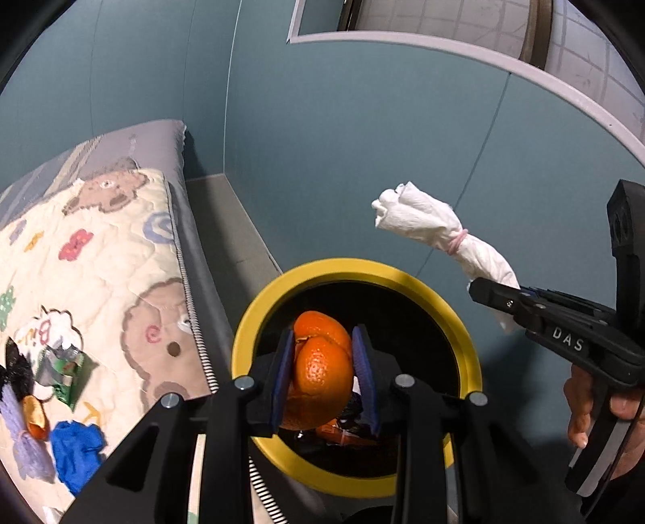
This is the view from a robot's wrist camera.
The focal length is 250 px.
<question>Check whether the distance from the camera to the spot at (201, 159) exceeds 0.7 meters. (Y/N)</question>
<answer>Y</answer>
<question>The spot at (135, 180) vs the spot at (419, 350), which is nearer the lens?</question>
<answer>the spot at (419, 350)</answer>
<question>In this image, which is closer: the spot at (227, 201) or the spot at (513, 287)?</question>
<answer>the spot at (513, 287)</answer>
